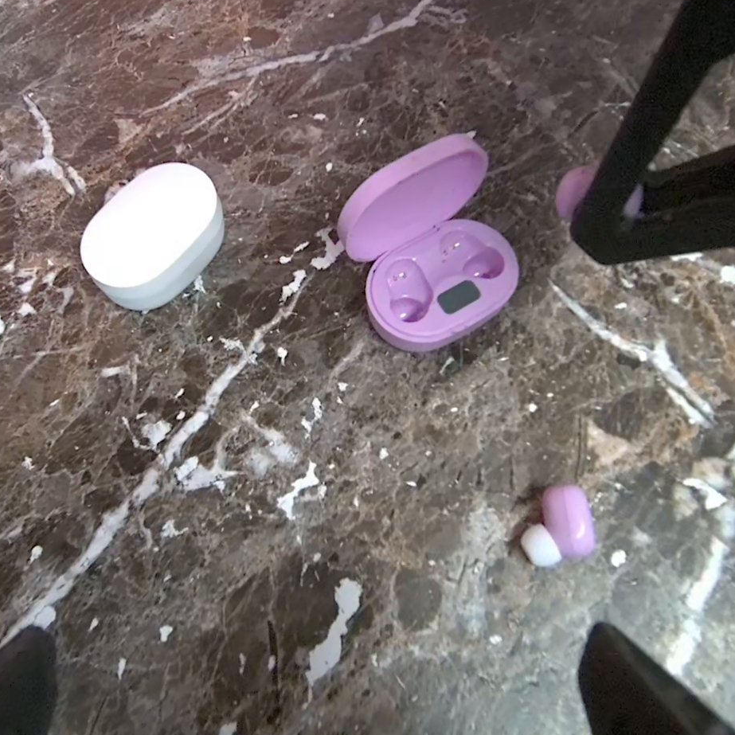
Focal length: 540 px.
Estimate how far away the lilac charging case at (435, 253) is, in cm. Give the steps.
True size ≈ 6.2 cm
Opposite edges: (399, 159), (466, 333)
Size in pixels = √((466 - 399)² + (333 - 159)²) = 186 px
Distance from the camera = focal length · true size / size in pixels = 540 · 6.2 / 186 = 18.0 cm
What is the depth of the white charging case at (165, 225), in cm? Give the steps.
True size ≈ 5.8 cm
Opposite edges: (99, 287), (212, 183)
Size in pixels = √((212 - 99)² + (287 - 183)²) = 154 px
Distance from the camera = focal length · true size / size in pixels = 540 · 5.8 / 154 = 20.3 cm
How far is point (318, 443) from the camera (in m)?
0.198
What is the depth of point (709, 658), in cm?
16.5
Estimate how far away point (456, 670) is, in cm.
16.8
